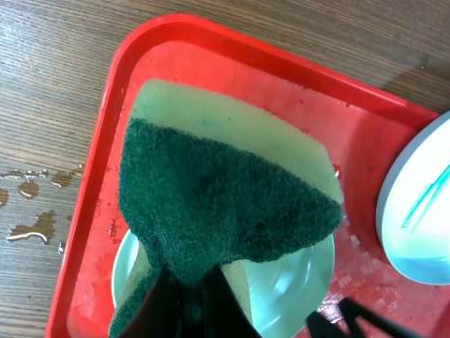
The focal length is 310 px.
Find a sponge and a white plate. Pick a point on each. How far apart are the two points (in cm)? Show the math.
Sponge: pixel (231, 192), depth: about 8.0 cm
White plate: pixel (434, 202), depth: about 27.3 cm
Gap across the image: about 21.0 cm
Depth gap = 27.3 - 8.0 = 19.3 cm
Straight-line distance = sqrt(gap across the image^2 + depth gap^2) = sqrt(21.0^2 + 19.3^2) = 28.5 cm
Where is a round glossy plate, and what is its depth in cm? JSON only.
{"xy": [289, 281], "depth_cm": 26.8}
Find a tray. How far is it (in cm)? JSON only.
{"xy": [180, 48], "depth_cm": 21.1}
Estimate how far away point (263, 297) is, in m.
0.271
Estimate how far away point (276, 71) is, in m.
0.223
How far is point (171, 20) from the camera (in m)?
0.193
